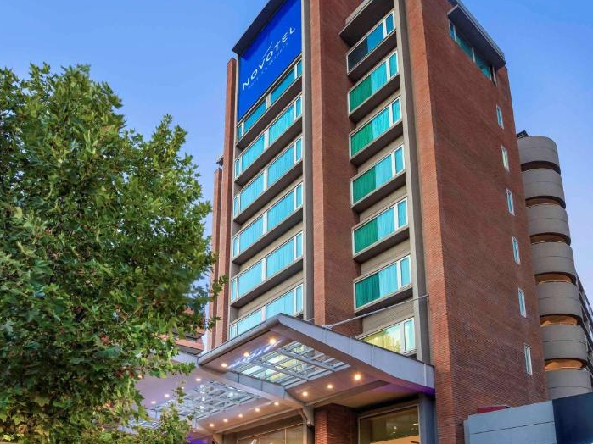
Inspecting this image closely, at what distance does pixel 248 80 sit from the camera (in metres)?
44.4

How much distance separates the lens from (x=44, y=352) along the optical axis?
10.0m

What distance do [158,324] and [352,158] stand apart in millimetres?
23449

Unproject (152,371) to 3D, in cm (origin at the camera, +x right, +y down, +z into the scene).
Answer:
(-260, 269, 1080)

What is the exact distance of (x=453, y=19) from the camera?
121ft

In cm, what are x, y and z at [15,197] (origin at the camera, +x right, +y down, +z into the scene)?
(-539, -48, 1160)

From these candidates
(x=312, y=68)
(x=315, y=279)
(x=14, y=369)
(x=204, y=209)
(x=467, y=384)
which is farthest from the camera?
(x=312, y=68)

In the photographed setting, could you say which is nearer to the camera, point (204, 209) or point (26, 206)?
point (26, 206)

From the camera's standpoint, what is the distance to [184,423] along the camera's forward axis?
15.0 metres

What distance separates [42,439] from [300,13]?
33163 mm

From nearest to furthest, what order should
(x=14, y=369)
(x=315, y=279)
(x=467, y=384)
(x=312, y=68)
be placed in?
(x=14, y=369) < (x=467, y=384) < (x=315, y=279) < (x=312, y=68)

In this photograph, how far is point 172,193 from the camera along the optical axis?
13555 mm

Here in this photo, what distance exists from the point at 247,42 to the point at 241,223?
1463cm

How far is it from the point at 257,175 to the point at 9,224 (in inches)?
1147

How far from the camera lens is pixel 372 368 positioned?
71.3 ft

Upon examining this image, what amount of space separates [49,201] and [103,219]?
3.28ft

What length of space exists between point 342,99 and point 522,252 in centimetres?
1318

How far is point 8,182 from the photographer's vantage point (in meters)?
12.0

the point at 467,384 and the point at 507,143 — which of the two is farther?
the point at 507,143

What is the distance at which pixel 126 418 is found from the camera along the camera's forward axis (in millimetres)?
11912

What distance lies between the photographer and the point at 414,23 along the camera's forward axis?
32.7 meters

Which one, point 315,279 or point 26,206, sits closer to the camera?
point 26,206

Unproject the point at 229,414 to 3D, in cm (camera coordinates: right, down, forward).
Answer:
(-337, 972, 3022)
